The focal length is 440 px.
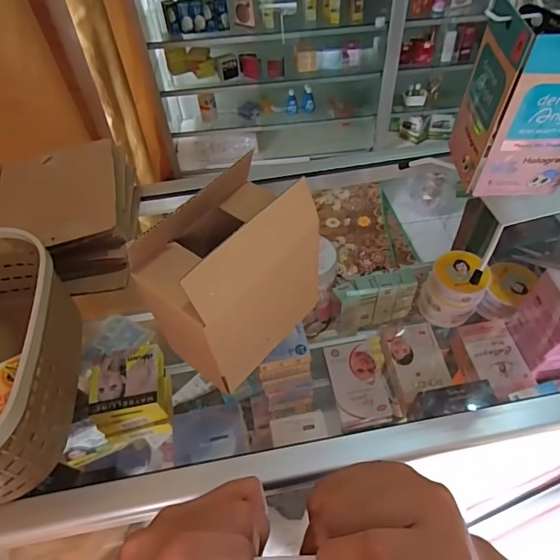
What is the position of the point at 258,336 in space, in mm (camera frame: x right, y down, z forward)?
(-19, 50, 385)

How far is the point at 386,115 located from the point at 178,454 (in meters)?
1.710

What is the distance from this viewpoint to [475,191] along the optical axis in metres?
0.409

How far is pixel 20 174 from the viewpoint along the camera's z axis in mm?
502

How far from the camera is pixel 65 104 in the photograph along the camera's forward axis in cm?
79.2

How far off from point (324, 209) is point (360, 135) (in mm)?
486

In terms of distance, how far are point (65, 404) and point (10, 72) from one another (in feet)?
1.913

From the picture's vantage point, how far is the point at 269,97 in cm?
183.6

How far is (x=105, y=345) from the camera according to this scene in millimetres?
666

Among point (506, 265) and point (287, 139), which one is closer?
point (506, 265)

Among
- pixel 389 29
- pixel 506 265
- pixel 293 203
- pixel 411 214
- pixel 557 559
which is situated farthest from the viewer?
pixel 411 214

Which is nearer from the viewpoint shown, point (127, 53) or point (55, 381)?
point (55, 381)

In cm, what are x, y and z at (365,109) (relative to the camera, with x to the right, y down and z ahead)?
(42.5, -83.8, 215.7)

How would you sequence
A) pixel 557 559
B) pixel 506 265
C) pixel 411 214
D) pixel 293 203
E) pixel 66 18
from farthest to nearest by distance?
pixel 411 214 > pixel 557 559 > pixel 66 18 > pixel 506 265 > pixel 293 203

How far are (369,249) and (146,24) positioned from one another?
127.4 cm

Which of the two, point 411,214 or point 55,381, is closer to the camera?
point 55,381

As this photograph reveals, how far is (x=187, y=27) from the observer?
1596mm

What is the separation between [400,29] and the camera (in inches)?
62.39

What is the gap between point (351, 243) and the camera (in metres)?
1.832

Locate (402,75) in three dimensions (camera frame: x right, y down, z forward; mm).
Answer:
(512, -850, 1820)

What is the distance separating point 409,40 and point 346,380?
1586 mm

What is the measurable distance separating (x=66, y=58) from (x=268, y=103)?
114.3cm

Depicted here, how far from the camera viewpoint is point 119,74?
1.187 metres
